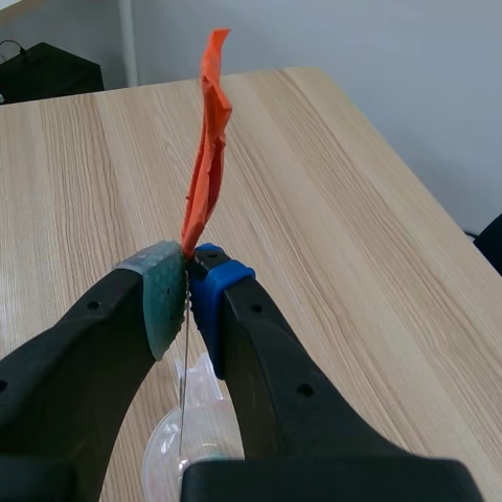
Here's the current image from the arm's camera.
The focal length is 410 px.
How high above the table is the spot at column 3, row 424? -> 32.7cm
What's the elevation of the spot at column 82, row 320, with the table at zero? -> 31.4cm
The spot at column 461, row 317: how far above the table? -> 0.0cm
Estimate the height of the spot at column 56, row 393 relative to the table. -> 31.8cm
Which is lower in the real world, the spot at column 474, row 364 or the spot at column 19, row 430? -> the spot at column 474, row 364
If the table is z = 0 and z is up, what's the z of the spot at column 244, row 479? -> 34.0cm
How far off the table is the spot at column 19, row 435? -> 32.3cm
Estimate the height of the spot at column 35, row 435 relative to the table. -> 31.9cm
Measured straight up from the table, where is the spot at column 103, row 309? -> 31.2cm
